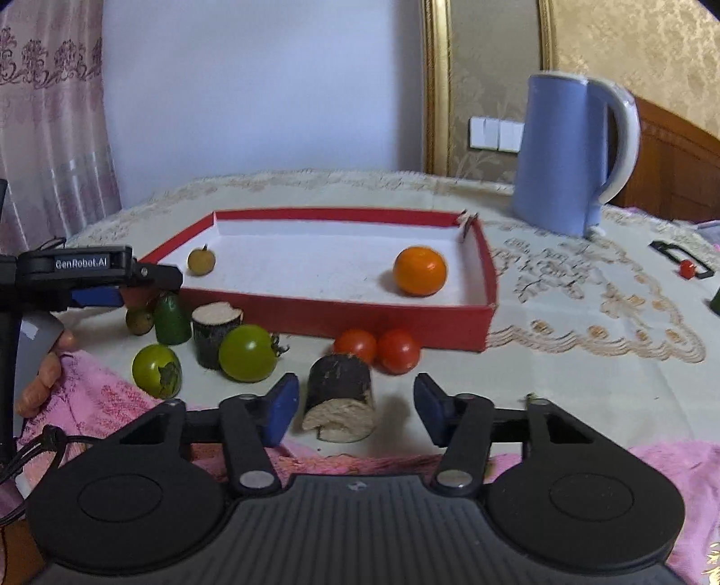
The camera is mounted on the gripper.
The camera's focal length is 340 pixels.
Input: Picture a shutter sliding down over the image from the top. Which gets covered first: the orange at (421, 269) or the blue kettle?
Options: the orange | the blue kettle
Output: the blue kettle
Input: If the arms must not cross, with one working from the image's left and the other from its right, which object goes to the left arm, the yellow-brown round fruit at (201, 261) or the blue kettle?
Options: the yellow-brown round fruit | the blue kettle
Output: the yellow-brown round fruit
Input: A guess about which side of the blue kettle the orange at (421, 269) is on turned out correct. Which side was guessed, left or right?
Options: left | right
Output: left
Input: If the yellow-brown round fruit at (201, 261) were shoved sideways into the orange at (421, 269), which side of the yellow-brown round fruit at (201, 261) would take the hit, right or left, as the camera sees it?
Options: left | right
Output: right
